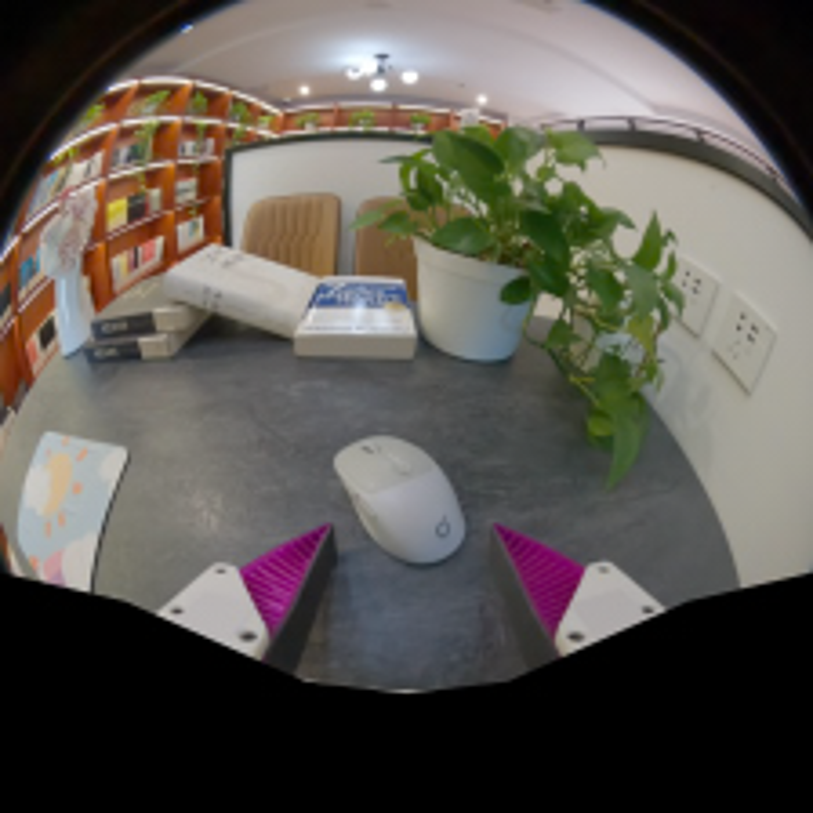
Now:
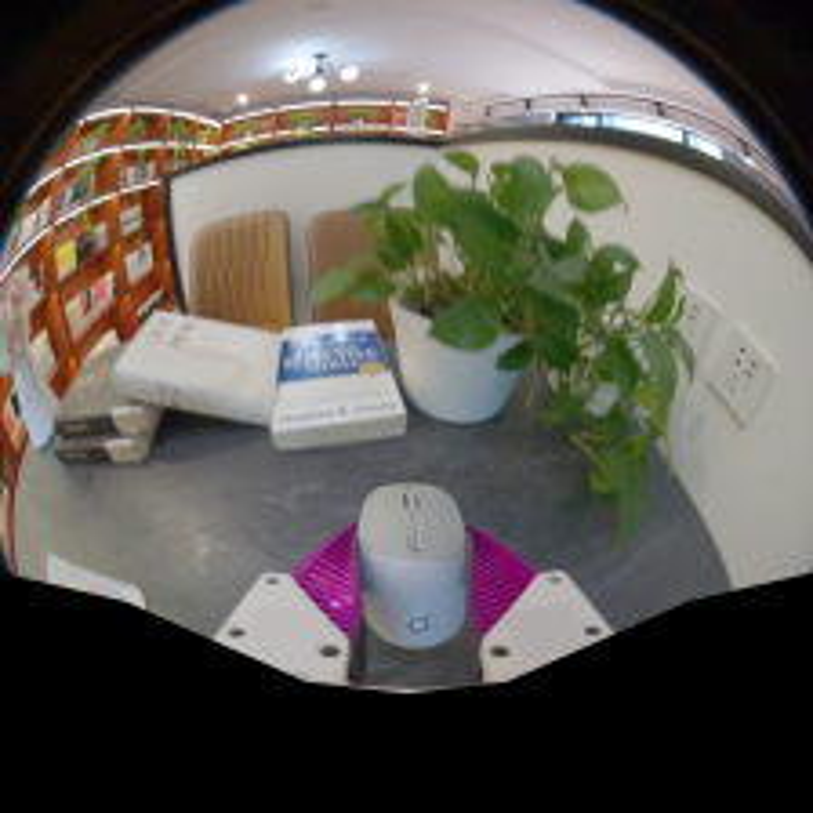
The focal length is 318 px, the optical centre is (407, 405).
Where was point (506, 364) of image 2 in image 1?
[508, 297]
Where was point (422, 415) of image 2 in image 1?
[434, 349]
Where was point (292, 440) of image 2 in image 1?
[310, 349]
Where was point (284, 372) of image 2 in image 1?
[317, 301]
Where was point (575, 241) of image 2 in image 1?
[568, 195]
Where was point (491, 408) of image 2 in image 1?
[500, 351]
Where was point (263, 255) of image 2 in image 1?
[313, 234]
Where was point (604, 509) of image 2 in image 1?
[601, 455]
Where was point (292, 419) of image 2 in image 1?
[314, 328]
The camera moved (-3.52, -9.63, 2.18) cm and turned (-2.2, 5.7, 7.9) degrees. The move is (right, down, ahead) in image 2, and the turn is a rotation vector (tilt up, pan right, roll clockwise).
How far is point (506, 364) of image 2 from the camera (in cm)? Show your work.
Same point in image 1: (508, 297)
Lens distortion: too large to triangulate
Depth ≈ 28.3 cm
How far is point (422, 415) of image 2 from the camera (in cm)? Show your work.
Same point in image 1: (434, 349)
Lens distortion: small
Corrected for the turn = (434, 349) rotated by (2.2, -5.7, -7.9) degrees = (394, 335)
Parallax in y = 335 - 415 = -80 px
Pixels from centre = 335 - 405 = -70 px
Depth = (focal length * move down - pixels from centre * move ahead) / parallax = (318 * (-9.63) - (-70) * 2.18) / (-80) = (-3062.34 - (-152.6)) / (-80) = -2909.74 / (-80) = 36.4 cm
